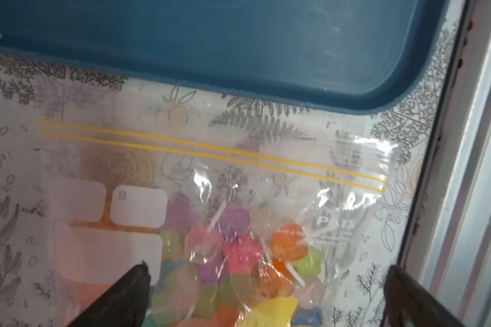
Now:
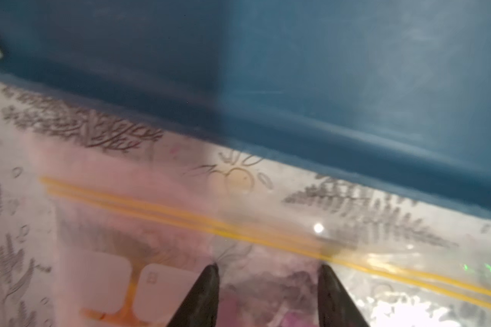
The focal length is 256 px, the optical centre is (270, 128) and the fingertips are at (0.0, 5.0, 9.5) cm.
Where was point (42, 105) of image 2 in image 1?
[25, 75]
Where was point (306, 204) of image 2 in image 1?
[223, 124]
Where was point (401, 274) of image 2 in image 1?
[287, 166]
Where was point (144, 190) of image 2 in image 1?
[111, 129]
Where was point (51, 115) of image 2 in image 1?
[33, 82]
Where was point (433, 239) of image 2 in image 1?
[302, 138]
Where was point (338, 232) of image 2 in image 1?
[246, 142]
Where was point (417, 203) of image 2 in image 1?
[288, 114]
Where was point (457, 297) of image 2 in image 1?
[322, 177]
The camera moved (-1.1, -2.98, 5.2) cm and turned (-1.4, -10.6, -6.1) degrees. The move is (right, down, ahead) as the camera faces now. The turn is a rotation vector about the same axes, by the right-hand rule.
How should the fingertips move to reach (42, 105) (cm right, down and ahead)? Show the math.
Same point in image 1: (25, 75)
Lens distortion: small
Corrected for the turn = (25, 75) rotated by (1.4, 10.6, 6.1) degrees = (108, 56)
Parallax in x = 108 - 42 = 66 px
Pixels from centre = 108 - 270 = -162 px
Depth = (focal length * move right - pixels from centre * move ahead) / parallax = (256 * (-1.1) - (-162) * 5.2) / 66 = (-281.6 - (-842.4)) / 66 = 560.8 / 66 = 8.5 cm
Right of the camera = (x - centre x) * depth / focal length = (42 - 270) * 8.5 / 256 = -7.6 cm
Down from the camera = (y - centre y) * depth / focal length = (105 - 128) * 8.5 / 256 = -0.8 cm
Offset = (right, down, depth) - fingertips = (-7.6, -0.8, 8.5) - (0.0, 5.0, 9.5) = (-7.6, -5.8, -1.0) cm
Between the fingers? no
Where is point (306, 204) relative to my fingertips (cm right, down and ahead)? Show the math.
Same point in image 1: (223, 124)
Lens distortion: small
Corrected for the turn = (223, 124) rotated by (1.4, 10.6, 6.1) degrees = (272, 115)
Parallax in y = 115 - 204 = -89 px
Pixels from centre = 115 - 128 = -13 px
Depth = (focal length * move down - pixels from centre * move ahead) / parallax = (256 * (-2.98) - (-13) * 5.2) / (-89) = (-762.88 - (-67.6)) / (-89) = -695.28 / (-89) = 7.8 cm
Right of the camera = (x - centre x) * depth / focal length = (306 - 270) * 7.8 / 256 = 1.1 cm
Down from the camera = (y - centre y) * depth / focal length = (204 - 128) * 7.8 / 256 = 2.3 cm
Offset = (right, down, depth) - fingertips = (1.1, 2.3, 7.8) - (0.0, 5.0, 9.5) = (1.1, -2.7, -1.7) cm
Between the fingers? no
